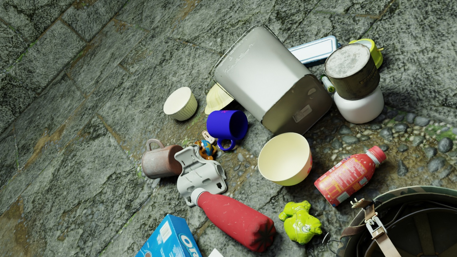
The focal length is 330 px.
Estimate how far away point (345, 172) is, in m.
0.59
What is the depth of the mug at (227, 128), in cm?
89.8
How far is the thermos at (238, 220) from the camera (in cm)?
72.9
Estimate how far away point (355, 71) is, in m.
0.63
